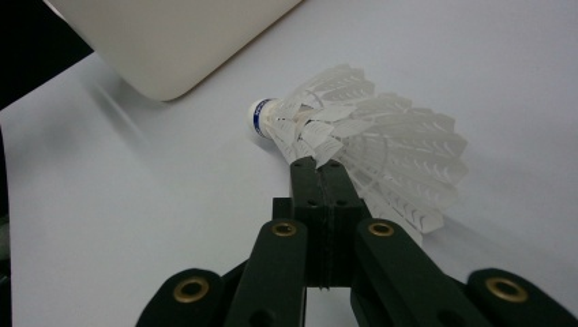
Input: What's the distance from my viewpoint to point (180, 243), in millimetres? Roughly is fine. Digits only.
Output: 173
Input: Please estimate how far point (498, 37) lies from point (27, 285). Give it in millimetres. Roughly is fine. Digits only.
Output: 344
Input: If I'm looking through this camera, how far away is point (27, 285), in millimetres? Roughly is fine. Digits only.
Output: 193
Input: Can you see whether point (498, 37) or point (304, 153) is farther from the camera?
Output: point (498, 37)
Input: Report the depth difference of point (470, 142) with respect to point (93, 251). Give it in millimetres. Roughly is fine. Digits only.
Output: -43
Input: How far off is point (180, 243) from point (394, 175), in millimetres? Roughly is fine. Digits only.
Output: 125
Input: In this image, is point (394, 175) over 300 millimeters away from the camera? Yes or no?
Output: No.
